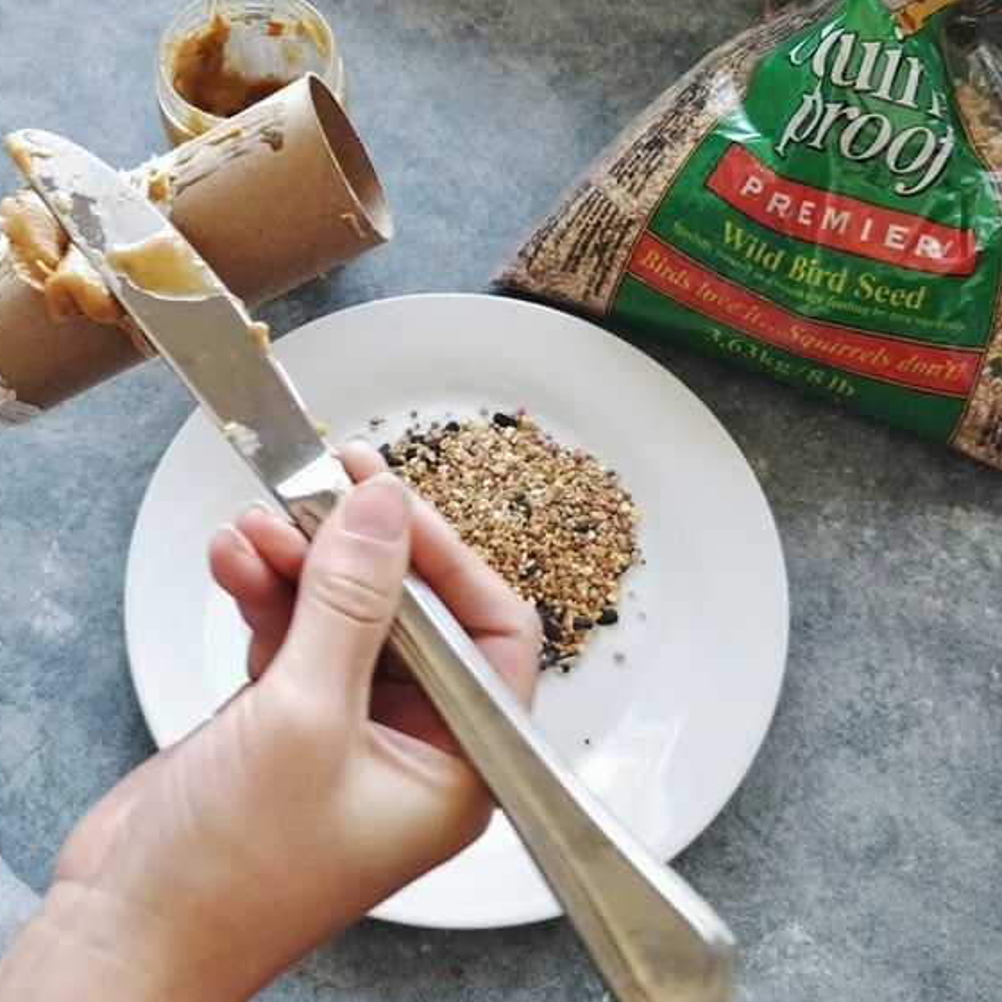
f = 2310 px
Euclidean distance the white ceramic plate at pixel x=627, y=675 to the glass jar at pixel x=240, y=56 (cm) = 22.2
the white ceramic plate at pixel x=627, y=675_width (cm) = 18.0
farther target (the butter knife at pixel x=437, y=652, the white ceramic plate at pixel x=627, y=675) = white ceramic plate
